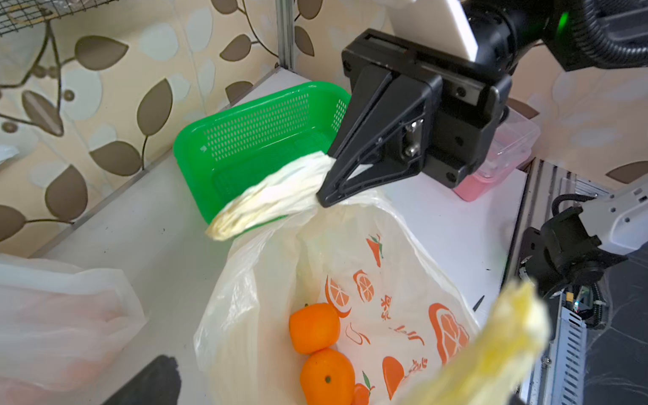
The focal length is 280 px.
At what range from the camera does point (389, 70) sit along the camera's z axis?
176 mm

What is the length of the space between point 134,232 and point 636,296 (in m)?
0.90

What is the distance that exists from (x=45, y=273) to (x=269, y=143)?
0.44 m

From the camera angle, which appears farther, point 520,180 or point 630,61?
point 520,180

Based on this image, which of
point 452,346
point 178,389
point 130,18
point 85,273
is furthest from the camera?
point 130,18

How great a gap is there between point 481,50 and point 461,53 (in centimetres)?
1.6

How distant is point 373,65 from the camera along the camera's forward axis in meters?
0.18

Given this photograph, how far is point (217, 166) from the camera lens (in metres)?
0.61

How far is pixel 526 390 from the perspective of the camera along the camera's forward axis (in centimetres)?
40.8

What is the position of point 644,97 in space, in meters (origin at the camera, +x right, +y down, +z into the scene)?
(0.576, -0.176, 0.529)

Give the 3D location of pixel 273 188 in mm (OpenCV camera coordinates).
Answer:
(-30, -8, 168)

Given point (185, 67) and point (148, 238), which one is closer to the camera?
point (148, 238)

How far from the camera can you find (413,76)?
0.17 m

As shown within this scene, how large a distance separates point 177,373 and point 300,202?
104mm

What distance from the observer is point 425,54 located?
0.18 m

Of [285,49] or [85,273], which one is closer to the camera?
[85,273]

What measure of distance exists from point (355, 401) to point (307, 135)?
52.6cm

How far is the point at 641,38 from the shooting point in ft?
0.60

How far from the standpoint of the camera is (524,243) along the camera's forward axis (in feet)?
1.78

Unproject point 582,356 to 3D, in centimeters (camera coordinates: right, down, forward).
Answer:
(39.7, 22.2, 43.9)

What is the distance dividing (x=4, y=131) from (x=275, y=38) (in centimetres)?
63.7

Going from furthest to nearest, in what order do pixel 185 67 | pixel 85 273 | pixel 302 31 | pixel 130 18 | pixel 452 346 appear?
pixel 302 31 → pixel 185 67 → pixel 130 18 → pixel 85 273 → pixel 452 346

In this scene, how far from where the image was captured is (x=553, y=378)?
418 mm
